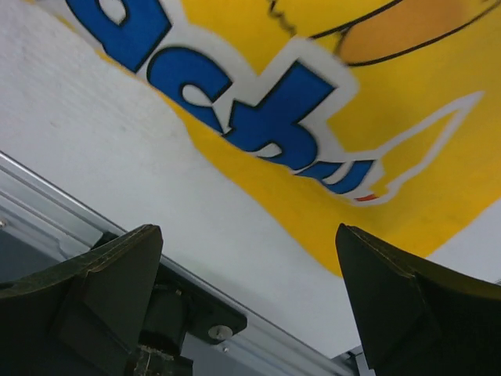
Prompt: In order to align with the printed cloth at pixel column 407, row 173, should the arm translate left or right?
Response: Right

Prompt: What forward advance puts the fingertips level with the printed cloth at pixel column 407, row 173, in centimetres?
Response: 8.2 cm

